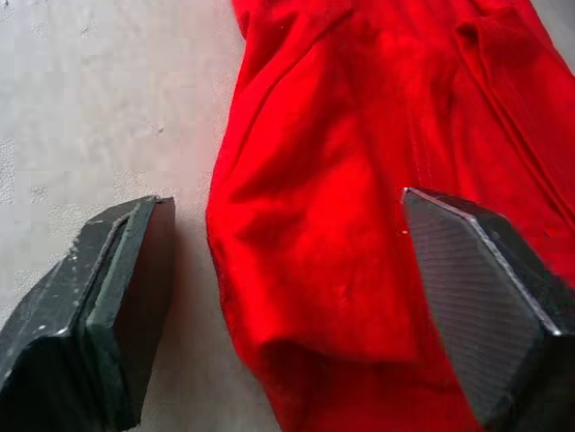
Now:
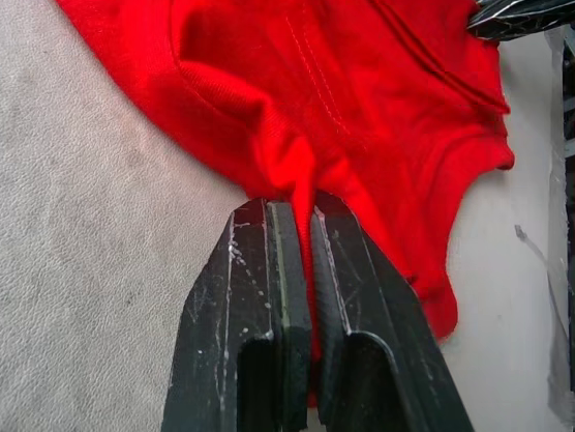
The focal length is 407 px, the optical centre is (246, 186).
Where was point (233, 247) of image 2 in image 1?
on the gripper
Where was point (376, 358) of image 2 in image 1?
on the gripper
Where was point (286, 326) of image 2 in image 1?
on the gripper
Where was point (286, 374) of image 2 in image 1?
on the gripper
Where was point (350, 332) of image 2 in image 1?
on the gripper
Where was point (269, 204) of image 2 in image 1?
on the gripper
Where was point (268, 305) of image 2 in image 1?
on the gripper
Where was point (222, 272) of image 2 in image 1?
on the gripper
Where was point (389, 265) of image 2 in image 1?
on the gripper
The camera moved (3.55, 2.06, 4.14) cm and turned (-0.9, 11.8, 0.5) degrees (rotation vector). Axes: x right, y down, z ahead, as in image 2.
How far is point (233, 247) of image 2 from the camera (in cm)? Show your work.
Same point in image 1: it moves with the camera, so can't triangulate
Estimated depth ~ 7.0 cm
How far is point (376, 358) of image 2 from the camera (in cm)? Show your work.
Same point in image 1: it moves with the camera, so can't triangulate
Estimated depth ~ 5.6 cm
